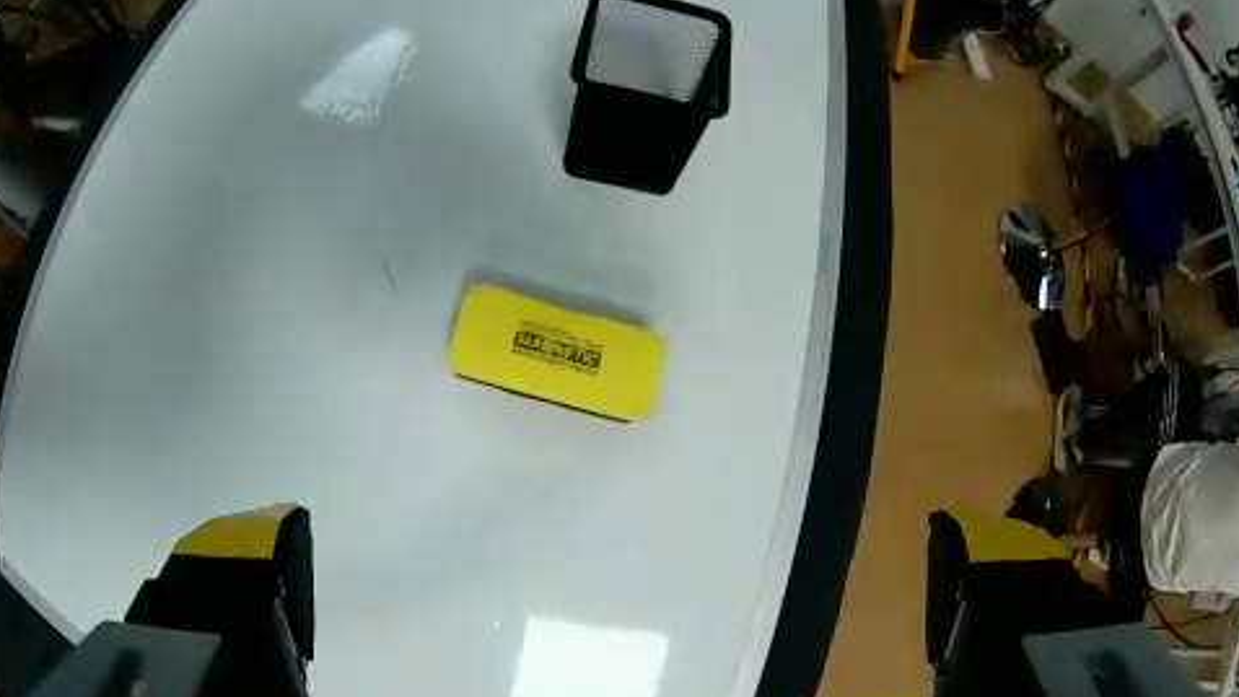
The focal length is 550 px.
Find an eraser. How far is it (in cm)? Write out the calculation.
Location: (553, 351)
Endpoints: (455, 323), (659, 383)
Size in the image = √((659 − 455)² + (383 − 323)²) = 213 px
Physical size ≈ 11.0 cm
Depth = focal length × physical size / size in the image = 550 × 11.0 / 213 = 28.4 cm
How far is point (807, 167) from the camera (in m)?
0.375
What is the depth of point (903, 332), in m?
1.264
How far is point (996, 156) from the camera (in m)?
1.546
